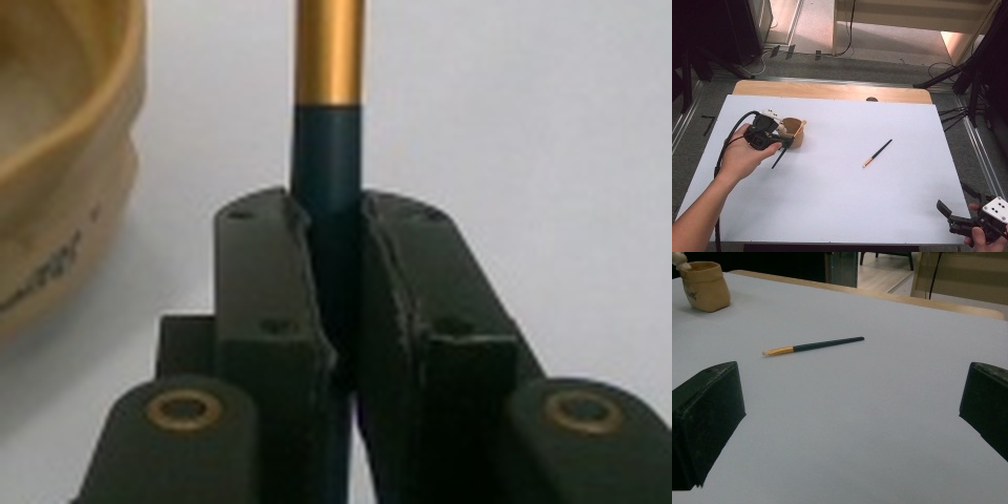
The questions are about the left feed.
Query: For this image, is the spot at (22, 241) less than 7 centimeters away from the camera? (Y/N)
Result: N
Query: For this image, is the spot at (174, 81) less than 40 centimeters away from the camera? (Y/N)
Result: Y
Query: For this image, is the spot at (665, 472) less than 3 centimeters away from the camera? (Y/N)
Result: N
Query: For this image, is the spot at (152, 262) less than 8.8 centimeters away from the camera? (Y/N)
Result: N
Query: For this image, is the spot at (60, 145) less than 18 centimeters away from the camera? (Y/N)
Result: Y
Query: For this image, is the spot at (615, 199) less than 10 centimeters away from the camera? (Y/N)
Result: N
